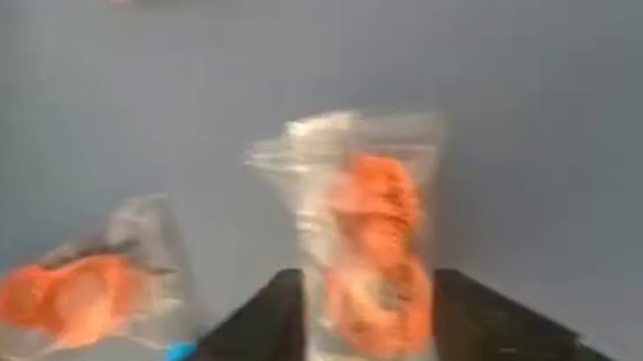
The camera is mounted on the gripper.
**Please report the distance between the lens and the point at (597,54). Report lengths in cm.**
10.2 centimetres.

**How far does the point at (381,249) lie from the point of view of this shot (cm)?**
10.4 centimetres.

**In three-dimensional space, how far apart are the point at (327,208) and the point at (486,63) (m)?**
0.040 metres.

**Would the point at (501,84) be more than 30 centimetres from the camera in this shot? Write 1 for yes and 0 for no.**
0

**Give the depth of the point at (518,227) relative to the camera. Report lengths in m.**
0.113 metres.

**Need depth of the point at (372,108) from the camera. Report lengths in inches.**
4.6 inches.

